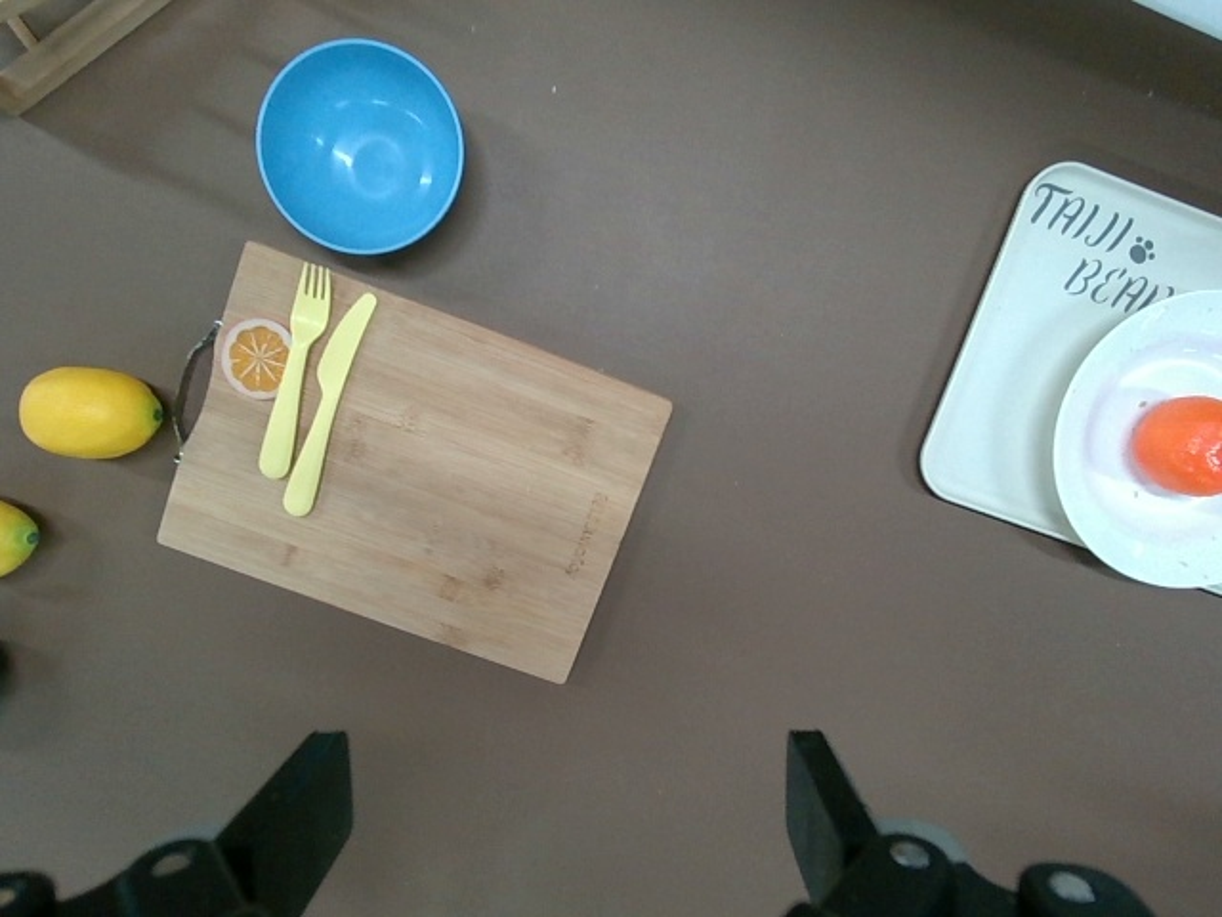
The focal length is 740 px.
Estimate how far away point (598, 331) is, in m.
0.555
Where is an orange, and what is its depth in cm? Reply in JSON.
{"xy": [1184, 442], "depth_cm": 52.4}
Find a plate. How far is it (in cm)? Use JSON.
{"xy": [1096, 430], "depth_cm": 57.5}
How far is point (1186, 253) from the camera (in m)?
0.559
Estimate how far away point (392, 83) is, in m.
0.500
